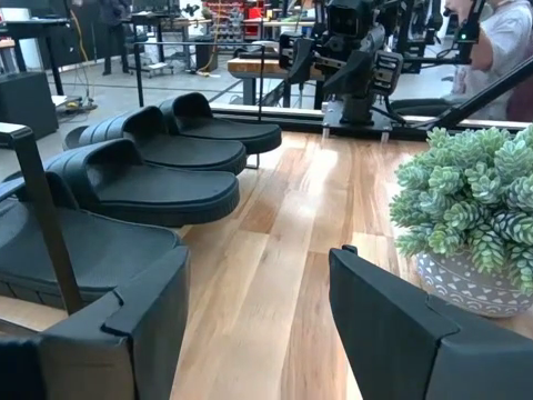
claw tip to the spiky plant at column 490, row 200 distance (mm) = 212
